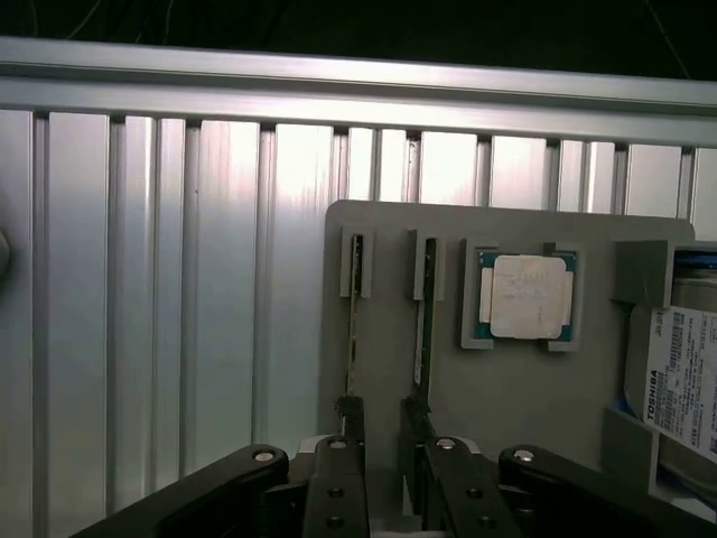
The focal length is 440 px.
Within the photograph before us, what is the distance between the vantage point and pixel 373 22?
1040mm

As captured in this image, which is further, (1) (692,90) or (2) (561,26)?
(2) (561,26)

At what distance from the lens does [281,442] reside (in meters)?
0.244

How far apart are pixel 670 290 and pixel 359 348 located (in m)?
0.154

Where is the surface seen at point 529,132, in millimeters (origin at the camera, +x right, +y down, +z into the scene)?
(96, -79, 246)

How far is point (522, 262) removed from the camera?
0.226 meters

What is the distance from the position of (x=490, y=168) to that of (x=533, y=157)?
0.083 ft

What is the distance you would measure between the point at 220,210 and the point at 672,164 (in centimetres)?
25.7

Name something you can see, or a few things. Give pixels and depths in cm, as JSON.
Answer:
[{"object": "silver processor", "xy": [527, 297], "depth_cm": 22.7}, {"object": "holder", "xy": [392, 224], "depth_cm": 23.7}, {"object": "ram", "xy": [426, 321], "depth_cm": 21.9}, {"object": "ribbed metal desk", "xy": [168, 281], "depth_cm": 23.9}]

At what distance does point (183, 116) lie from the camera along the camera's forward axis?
0.777ft

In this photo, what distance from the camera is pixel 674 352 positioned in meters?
0.204

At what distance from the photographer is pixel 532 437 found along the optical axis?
245mm

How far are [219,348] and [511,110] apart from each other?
0.209 metres

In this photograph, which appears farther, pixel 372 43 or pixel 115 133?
pixel 372 43

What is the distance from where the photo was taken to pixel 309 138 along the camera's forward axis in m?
0.239

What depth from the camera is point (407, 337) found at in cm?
23.8

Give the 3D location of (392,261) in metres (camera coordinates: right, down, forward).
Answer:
(0.019, -0.007, 0.237)

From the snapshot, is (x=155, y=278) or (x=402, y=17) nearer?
(x=155, y=278)
